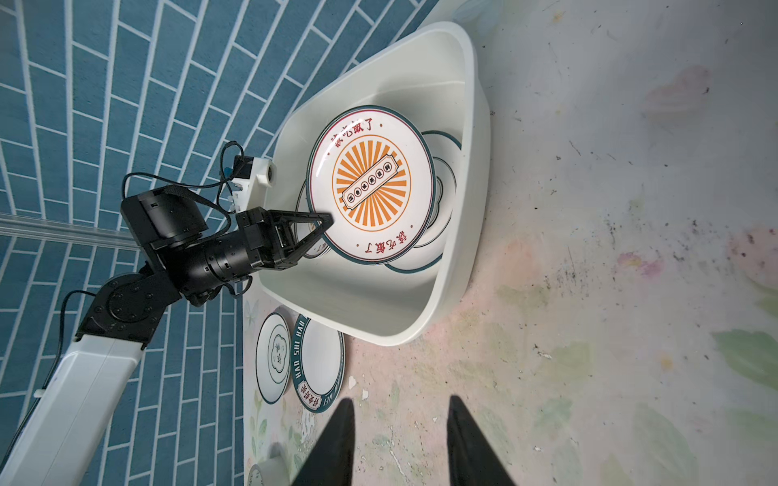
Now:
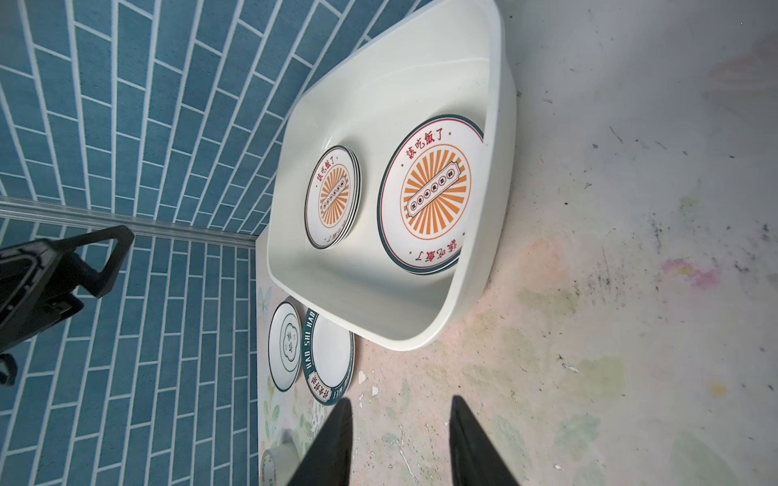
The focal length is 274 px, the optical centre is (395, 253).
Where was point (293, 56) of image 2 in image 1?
[285, 77]
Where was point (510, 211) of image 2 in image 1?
[488, 216]
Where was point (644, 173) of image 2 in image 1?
[598, 180]
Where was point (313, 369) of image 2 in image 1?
[302, 379]
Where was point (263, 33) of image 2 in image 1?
[256, 55]
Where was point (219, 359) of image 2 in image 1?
[203, 375]
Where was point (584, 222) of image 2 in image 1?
[551, 224]
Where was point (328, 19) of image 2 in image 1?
[319, 44]
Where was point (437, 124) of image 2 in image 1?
hidden
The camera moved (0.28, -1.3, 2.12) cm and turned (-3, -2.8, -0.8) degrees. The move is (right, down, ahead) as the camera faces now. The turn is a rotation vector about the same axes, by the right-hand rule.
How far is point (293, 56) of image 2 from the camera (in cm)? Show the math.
In image 1: (285, 77)
Lens distortion: small, but non-square pixels can throw off triangulation
Depth ~ 45.6 cm
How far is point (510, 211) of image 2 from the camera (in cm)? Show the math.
In image 1: (488, 216)
Lens distortion: small
Without the rotation = (488, 216) rotated by (3, 2.8, 0.8) degrees = (505, 202)
Disparity in y = 202 - 211 = -9 px, too small to triangulate
Depth ~ 28.6 cm
